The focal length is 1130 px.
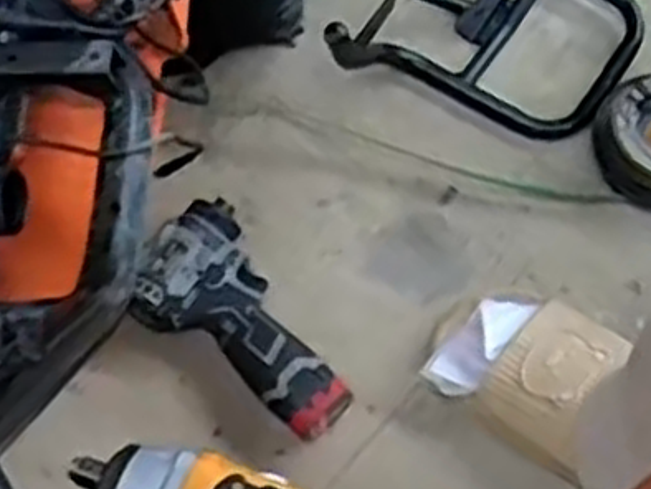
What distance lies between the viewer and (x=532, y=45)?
3.141 feet

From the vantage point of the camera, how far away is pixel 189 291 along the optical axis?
2.873 ft

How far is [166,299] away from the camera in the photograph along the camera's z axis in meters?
0.872

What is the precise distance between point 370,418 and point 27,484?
0.254 metres

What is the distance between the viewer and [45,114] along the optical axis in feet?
2.510

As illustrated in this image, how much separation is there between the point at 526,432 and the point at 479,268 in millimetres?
146

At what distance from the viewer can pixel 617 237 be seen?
91.7cm

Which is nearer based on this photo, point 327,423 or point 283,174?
point 327,423

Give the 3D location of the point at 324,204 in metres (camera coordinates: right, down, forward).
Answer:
(0.000, -0.034, 0.941)

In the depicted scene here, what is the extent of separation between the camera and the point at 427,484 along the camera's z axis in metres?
0.863

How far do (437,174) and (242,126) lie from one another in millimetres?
171

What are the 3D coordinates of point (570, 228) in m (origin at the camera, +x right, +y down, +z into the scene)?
(0.204, -0.013, 0.924)

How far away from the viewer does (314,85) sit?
972 mm

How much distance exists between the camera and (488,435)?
0.854 metres

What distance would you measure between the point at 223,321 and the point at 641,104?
1.242 ft

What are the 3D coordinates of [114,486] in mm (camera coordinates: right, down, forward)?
(-112, 129, 636)

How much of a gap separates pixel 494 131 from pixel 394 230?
0.129 metres

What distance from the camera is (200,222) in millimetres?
892

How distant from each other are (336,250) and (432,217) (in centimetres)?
8.3

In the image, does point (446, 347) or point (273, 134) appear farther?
point (273, 134)
